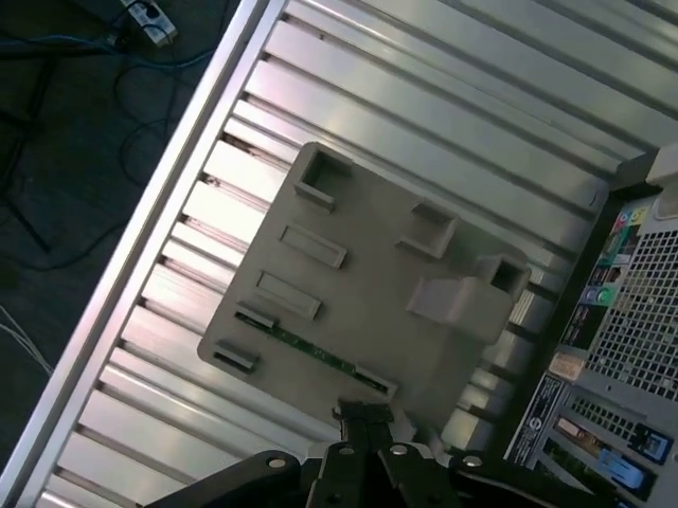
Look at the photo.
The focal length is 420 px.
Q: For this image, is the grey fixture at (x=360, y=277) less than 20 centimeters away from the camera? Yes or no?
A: no
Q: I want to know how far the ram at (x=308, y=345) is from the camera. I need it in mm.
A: It's about 348 millimeters away.
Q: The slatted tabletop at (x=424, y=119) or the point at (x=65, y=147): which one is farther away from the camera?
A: The farther one is the point at (x=65, y=147).
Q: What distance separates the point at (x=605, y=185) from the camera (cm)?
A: 36.7 centimeters from the camera.
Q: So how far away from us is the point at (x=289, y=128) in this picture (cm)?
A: The depth is 36.3 centimeters.
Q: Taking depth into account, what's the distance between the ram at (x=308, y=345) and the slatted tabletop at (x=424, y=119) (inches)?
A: ~8.6 inches
